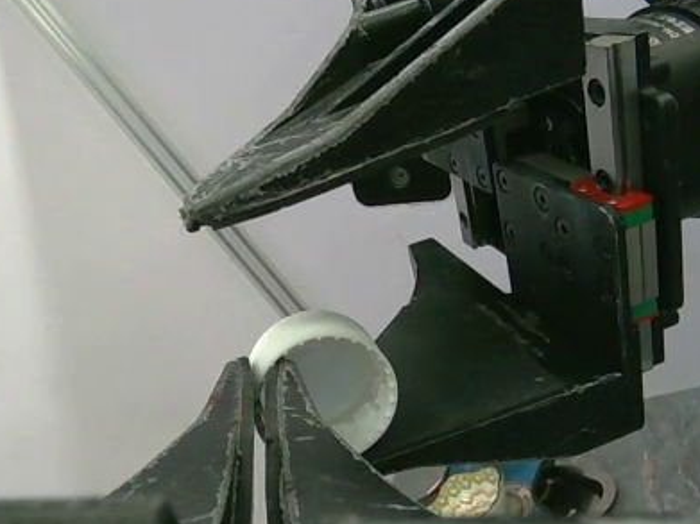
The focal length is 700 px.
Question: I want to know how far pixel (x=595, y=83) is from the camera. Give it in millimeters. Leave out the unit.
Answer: 157

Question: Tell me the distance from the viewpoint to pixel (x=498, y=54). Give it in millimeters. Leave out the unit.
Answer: 137

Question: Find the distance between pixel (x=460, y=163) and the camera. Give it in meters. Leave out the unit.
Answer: 0.218

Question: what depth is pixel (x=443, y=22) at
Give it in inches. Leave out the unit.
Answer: 6.4

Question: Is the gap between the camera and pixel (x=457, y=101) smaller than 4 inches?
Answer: no

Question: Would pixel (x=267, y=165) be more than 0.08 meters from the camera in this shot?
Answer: yes

